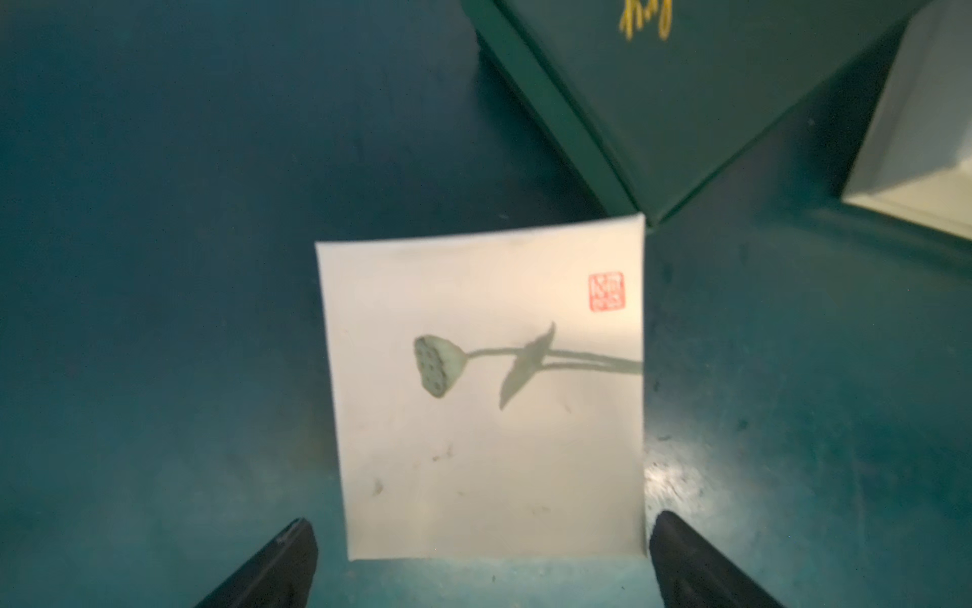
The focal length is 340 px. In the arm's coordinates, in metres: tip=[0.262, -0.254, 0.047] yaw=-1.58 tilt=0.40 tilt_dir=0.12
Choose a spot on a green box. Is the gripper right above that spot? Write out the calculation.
Green box: at (683, 105)
Going straight down, the gripper lands at: (485, 457)
Offset right in the picture ≈ 0.049 m
Offset up in the picture ≈ 0.101 m
Picture right, in the arm's axes = (cos(yaw), sin(yaw)) = (cos(-1.58), sin(-1.58)) = (-0.009, -1.000)
Picture up, in the arm's axes = (-sin(yaw), cos(yaw)) = (1.000, -0.009)
Move = offset right × picture right + offset up × picture up = 0.049 × (-0.009, -1.000) + 0.101 × (1.000, -0.009) = (0.101, -0.050) m
New position = tip + move = (0.262, -0.254) + (0.101, -0.050) = (0.363, -0.304) m
Length of the move = √(0.101² + (-0.050)²) = 0.113 m
Lined up (within 0.02 m)? 0.113 ≥ 0.02, so no
